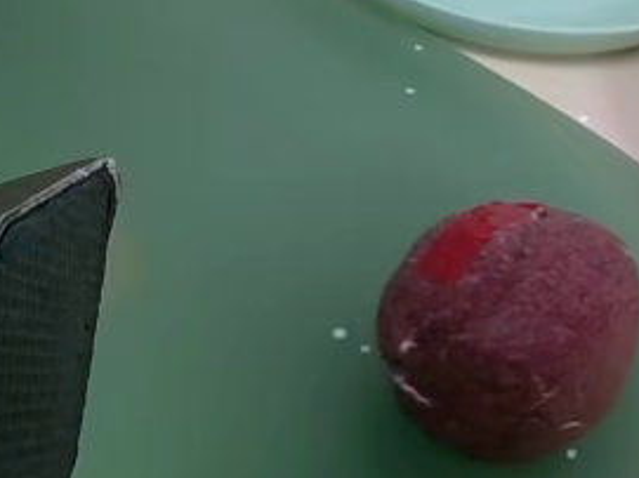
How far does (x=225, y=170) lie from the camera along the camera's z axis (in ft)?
0.907

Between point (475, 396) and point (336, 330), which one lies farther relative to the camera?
point (336, 330)

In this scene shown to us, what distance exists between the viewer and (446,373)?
0.199 m

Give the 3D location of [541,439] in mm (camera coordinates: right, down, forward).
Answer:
(48, 43, 205)

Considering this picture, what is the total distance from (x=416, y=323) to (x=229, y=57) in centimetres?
14.1

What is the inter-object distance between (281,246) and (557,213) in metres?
0.081

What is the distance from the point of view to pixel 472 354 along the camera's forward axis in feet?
0.637

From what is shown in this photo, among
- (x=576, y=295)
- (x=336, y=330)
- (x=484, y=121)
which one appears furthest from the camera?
(x=484, y=121)

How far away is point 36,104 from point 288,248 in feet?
0.312

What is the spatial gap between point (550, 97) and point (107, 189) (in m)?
0.240

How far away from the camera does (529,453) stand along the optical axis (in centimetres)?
20.9

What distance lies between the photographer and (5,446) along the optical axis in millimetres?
75

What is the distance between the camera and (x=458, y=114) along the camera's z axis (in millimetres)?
299

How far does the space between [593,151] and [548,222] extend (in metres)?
0.094

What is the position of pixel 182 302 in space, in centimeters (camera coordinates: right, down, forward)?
(-3.5, 1.6, 24.7)

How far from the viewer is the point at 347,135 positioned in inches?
11.39

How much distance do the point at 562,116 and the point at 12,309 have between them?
254 millimetres

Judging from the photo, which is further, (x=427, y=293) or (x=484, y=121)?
(x=484, y=121)

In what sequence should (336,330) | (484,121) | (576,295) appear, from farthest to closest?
(484,121)
(336,330)
(576,295)

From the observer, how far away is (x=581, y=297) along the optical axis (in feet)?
0.639

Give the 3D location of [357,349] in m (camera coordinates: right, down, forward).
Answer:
(0.010, 0.028, 0.242)

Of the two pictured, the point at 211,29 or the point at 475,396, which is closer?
the point at 475,396

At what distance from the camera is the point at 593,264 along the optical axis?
0.199 metres
